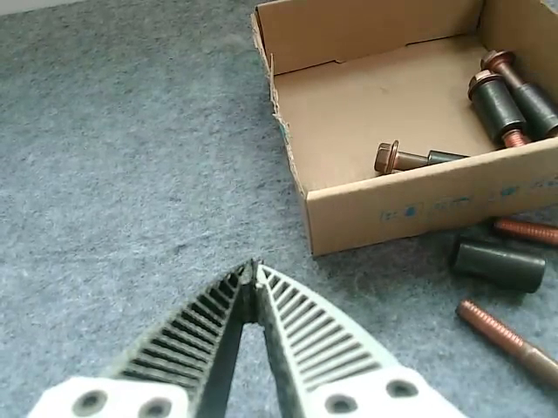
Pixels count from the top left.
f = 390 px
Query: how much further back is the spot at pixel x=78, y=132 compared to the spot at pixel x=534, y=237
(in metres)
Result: Something like 0.103m.
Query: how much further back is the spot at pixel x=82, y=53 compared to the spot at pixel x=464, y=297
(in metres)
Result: Something like 0.168m.
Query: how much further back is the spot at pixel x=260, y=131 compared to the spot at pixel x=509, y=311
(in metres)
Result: Something like 0.087m.
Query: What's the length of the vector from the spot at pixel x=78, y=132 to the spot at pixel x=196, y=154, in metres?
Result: Around 0.098m, point to point.
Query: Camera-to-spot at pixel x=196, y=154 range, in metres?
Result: The spot at pixel x=196, y=154 sits about 0.254m away.
